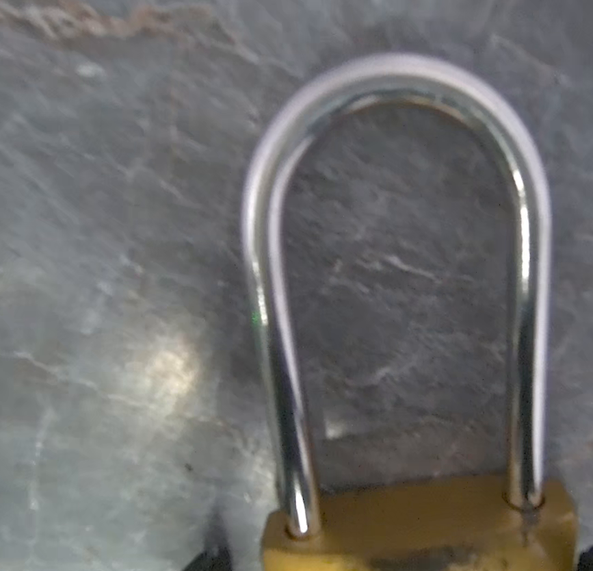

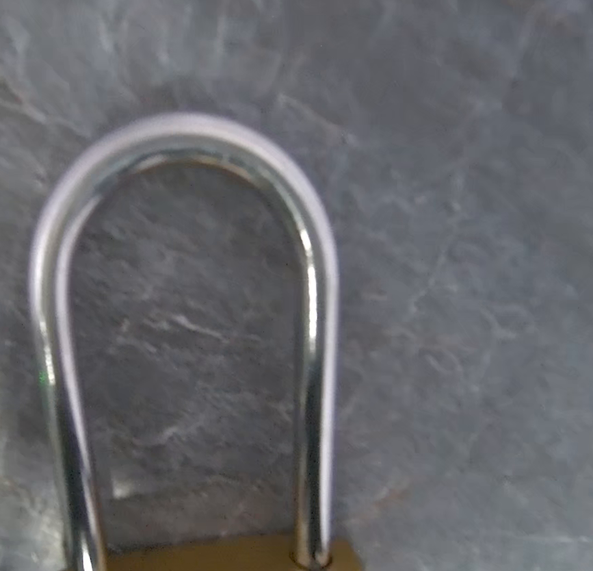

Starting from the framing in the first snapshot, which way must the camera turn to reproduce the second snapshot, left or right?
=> right
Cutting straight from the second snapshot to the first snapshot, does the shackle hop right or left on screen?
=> right
